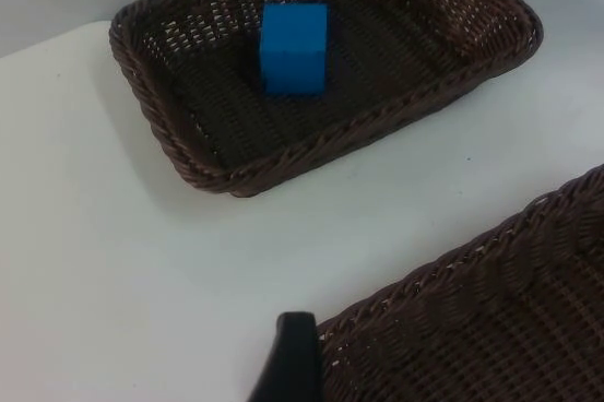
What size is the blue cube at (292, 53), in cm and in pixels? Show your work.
Real size ≈ 6.9 cm
Edge pixels: (291, 94), (294, 3)
Size in pixels = √((294 − 291)² + (94 − 3)²) = 91 px
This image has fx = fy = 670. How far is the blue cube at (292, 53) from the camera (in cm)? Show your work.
Depth = focal length × real size / size in pixels = 670 × 6.9 / 91 = 50.8 cm
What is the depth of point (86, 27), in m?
0.612
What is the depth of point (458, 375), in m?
0.422
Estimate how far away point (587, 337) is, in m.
0.430
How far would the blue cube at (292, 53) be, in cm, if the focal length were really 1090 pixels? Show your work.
Depth = focal length × real size / size in pixels = 1090 × 6.9 / 91 = 82.6 cm
